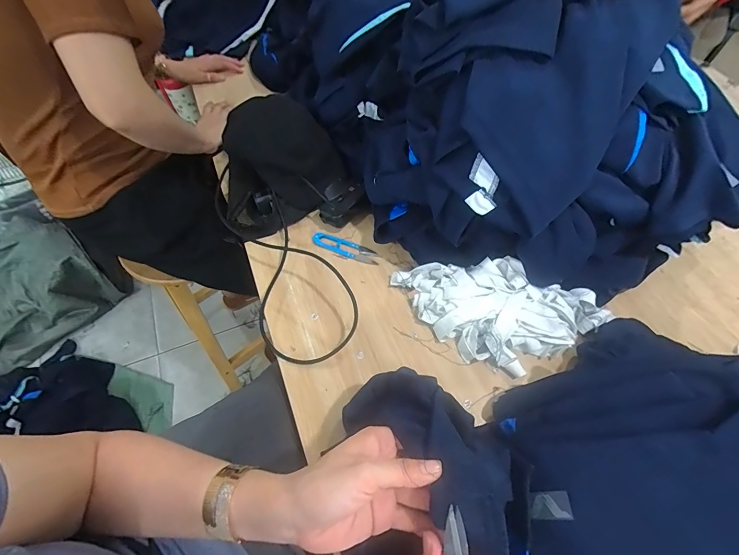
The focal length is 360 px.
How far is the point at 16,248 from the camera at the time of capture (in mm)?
1233

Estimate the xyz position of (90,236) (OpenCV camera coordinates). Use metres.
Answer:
(-0.493, -0.072, 0.627)

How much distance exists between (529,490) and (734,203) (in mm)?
453

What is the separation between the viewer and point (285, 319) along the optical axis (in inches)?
21.41

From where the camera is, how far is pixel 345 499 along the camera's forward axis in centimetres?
24.3

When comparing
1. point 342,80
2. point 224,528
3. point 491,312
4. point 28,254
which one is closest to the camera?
point 224,528

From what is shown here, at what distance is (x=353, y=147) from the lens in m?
0.627

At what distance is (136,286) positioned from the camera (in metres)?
1.332

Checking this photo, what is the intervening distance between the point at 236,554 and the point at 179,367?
41.53 inches

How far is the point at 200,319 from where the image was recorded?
87.1cm

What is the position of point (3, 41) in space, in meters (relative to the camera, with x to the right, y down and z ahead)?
(-0.549, -0.354, 0.528)

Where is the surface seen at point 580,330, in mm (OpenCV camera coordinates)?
(311, 78, 535)

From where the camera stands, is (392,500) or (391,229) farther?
(391,229)

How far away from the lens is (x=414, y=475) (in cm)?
25.8

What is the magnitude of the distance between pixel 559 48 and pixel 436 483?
0.481 meters

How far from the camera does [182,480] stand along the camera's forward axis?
0.926 ft

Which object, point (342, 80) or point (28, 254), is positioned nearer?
point (342, 80)

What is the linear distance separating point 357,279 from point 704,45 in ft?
3.852

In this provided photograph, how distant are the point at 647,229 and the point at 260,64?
850mm

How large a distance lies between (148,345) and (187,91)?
0.884 metres

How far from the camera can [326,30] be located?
56.1 cm

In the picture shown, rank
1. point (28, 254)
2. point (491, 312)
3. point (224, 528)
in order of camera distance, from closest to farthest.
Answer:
1. point (224, 528)
2. point (491, 312)
3. point (28, 254)

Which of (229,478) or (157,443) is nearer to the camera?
(229,478)
